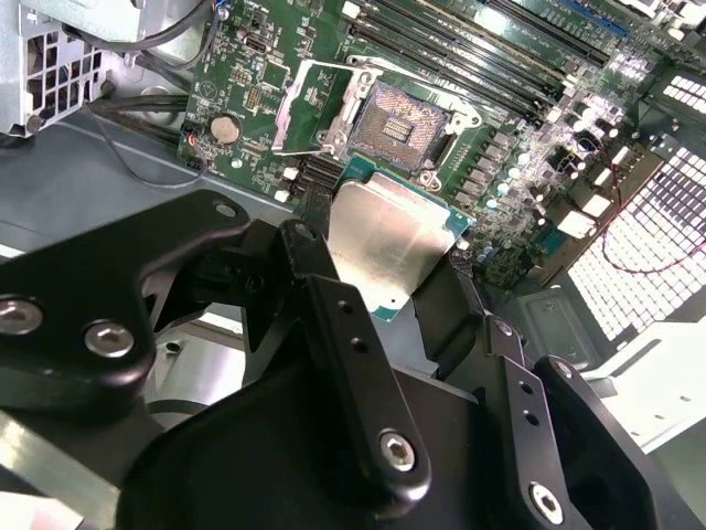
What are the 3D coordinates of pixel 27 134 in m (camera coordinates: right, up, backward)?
(-0.185, 0.073, -0.246)

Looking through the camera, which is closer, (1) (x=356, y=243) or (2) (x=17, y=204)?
(1) (x=356, y=243)

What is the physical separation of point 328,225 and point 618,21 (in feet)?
0.777

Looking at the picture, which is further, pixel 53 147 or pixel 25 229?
pixel 53 147

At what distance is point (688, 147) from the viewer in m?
0.272

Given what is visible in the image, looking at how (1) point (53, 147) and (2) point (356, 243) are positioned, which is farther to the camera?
(1) point (53, 147)

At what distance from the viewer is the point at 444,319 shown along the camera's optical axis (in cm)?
13.4

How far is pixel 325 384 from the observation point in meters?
0.074

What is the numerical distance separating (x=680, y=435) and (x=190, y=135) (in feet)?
2.084

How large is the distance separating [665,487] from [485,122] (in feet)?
0.867

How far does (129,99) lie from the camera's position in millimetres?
313

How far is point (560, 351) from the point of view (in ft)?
0.945

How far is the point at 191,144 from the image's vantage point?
31.4 centimetres

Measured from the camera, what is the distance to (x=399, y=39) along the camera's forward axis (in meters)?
0.278

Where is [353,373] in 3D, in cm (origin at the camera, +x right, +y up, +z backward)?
(0.0, -1.8, -7.2)

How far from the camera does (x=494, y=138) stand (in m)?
0.309

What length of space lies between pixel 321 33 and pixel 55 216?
0.193 m

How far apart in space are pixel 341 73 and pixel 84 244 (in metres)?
0.253

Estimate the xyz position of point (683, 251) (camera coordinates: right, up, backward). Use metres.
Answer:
(0.195, 0.007, -0.253)

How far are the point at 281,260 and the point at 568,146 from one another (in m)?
0.287

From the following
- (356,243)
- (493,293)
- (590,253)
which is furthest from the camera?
(493,293)

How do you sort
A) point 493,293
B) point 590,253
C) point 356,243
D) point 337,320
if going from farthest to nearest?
1. point 493,293
2. point 590,253
3. point 356,243
4. point 337,320

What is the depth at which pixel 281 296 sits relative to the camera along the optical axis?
0.102 m
